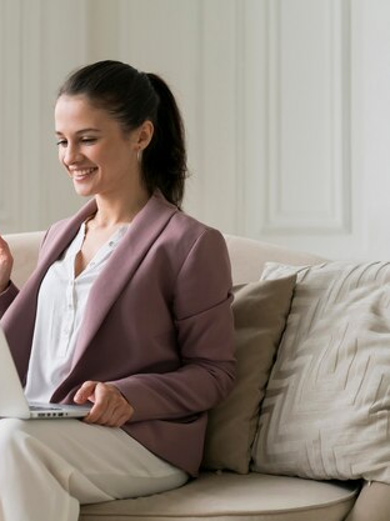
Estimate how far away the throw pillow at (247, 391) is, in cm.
393.1
